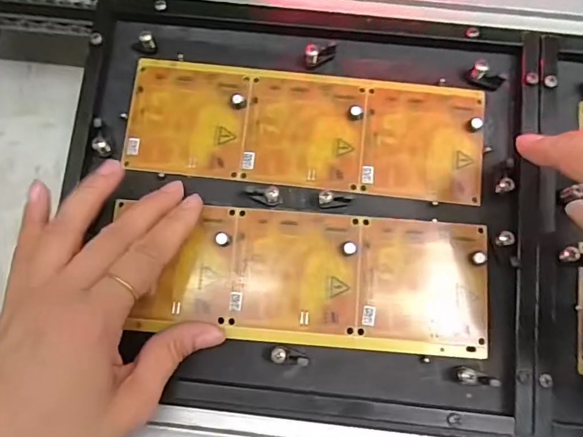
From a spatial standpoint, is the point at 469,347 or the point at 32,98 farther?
the point at 32,98

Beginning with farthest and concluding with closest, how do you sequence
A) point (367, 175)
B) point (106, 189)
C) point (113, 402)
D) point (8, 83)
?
point (8, 83) → point (367, 175) → point (106, 189) → point (113, 402)

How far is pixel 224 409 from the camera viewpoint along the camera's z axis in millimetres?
243

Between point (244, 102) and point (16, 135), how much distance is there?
0.23 meters

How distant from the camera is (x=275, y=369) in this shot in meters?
0.25

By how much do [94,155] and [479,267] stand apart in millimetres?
230

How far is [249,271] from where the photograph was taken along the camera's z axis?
0.26 metres

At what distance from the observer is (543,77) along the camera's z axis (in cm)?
26.9

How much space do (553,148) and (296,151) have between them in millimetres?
134

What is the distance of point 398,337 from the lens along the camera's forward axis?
0.816 feet

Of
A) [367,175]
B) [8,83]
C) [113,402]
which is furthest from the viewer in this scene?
[8,83]

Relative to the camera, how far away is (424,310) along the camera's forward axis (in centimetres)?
25.1

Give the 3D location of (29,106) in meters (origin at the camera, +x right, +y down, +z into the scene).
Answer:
(-0.224, -0.096, 0.385)

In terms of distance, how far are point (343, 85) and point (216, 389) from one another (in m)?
0.19

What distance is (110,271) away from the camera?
0.694 feet

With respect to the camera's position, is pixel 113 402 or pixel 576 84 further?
pixel 576 84

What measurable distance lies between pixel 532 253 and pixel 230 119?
190 millimetres

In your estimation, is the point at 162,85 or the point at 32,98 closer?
the point at 162,85

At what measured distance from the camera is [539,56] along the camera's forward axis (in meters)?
0.27

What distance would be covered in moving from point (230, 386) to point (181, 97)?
172 millimetres

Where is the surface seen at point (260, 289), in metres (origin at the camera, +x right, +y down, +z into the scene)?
(-0.018, 0.040, 0.254)

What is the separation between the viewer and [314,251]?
10.13 inches

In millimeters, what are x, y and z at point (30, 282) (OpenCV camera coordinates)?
(-123, 30, 211)
